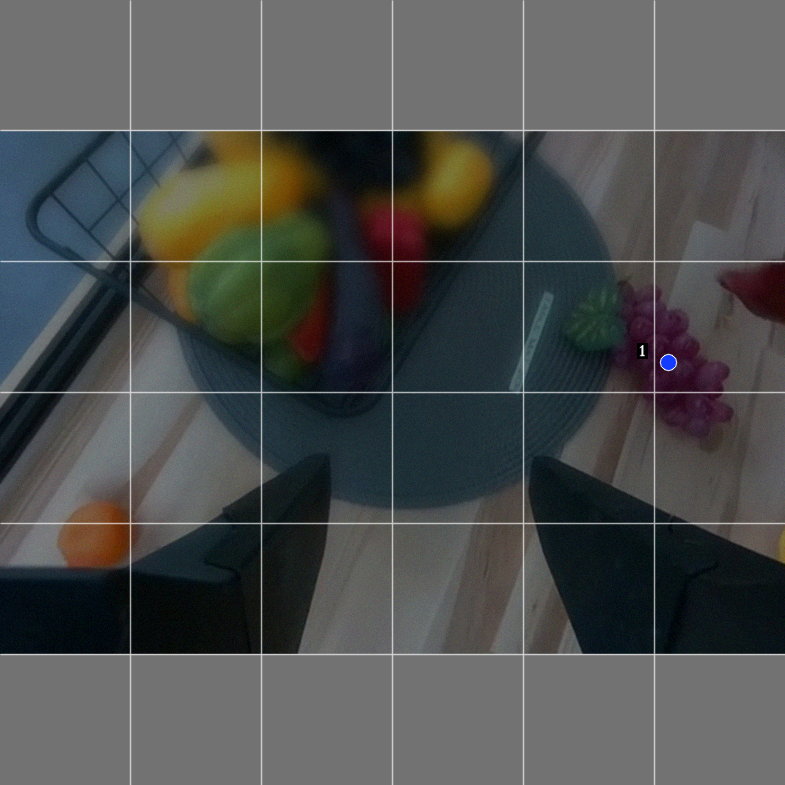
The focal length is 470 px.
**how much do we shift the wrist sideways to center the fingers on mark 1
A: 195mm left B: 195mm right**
B

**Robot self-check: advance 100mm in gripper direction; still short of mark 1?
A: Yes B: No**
A

